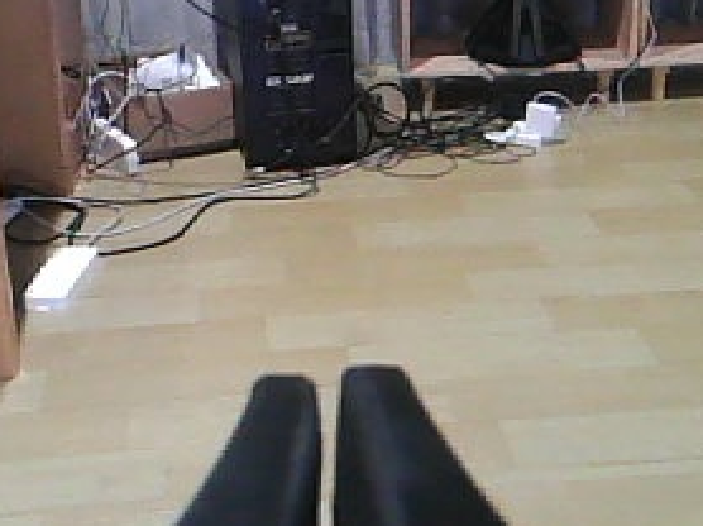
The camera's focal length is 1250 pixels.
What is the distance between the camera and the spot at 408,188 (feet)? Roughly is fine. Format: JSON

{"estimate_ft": 9}

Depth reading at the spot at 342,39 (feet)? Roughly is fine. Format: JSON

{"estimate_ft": 9}

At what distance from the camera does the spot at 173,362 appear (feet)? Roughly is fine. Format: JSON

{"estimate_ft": 7}

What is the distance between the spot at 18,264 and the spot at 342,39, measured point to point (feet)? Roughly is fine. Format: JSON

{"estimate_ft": 3}

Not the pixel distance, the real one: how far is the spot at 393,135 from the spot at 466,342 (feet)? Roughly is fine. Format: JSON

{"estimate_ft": 3}

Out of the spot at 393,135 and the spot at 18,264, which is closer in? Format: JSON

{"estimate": "spot at 18,264"}

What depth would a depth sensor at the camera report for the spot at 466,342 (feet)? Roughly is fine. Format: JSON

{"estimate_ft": 7}

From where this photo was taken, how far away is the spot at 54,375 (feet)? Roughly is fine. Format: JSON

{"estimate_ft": 7}

